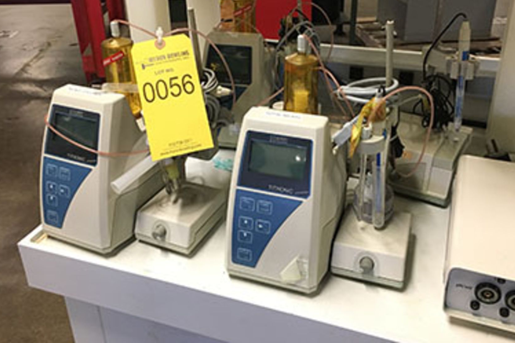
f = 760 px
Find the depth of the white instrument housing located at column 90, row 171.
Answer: ~999mm
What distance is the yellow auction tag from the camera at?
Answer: ~973mm
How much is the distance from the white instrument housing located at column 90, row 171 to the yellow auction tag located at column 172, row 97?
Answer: ~150mm
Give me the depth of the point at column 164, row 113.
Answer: ~970mm
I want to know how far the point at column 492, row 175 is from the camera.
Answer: ~1021mm
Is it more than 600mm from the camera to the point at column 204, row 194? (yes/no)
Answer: yes
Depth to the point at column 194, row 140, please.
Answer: ~983mm
